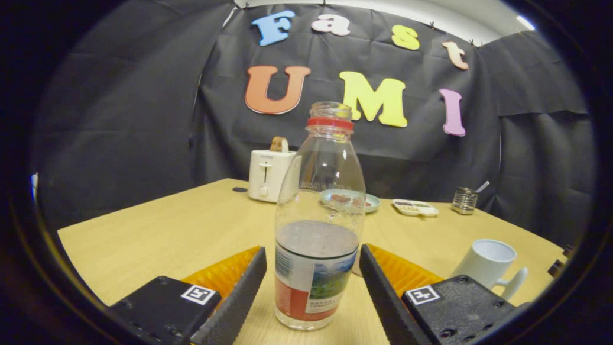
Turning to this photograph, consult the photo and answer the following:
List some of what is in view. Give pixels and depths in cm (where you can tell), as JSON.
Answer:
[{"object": "white cup", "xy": [488, 261]}, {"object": "bottle", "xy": [318, 219], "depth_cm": 11.3}, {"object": "small metal mesh holder", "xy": [464, 200]}, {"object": "white toaster", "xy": [269, 173], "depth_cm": 54.4}, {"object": "small white tray", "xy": [415, 208], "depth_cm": 56.1}, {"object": "light wooden bench", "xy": [165, 237], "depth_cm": 25.1}]

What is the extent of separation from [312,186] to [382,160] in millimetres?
783

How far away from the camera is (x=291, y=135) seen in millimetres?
833

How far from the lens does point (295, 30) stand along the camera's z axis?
2.734 feet

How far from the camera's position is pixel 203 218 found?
36.7 centimetres

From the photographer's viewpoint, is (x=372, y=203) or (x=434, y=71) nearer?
(x=372, y=203)

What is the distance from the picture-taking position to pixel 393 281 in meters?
0.09

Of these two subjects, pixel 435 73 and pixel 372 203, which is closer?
pixel 372 203

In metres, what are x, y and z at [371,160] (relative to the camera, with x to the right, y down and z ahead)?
(0.287, -0.064, 0.822)

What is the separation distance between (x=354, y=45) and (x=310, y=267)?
3.798 feet

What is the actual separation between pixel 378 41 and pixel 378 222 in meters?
1.10

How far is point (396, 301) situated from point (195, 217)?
41.4 centimetres

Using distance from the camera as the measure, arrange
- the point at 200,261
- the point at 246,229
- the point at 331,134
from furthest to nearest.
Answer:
the point at 246,229
the point at 200,261
the point at 331,134

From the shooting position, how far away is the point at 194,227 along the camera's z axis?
31.6 cm

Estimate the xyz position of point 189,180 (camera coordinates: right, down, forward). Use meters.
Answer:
(-0.597, 0.047, 0.860)

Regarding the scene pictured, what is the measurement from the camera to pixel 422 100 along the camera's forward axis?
31.85 inches

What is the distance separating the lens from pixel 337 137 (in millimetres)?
123

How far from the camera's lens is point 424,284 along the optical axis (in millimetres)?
76
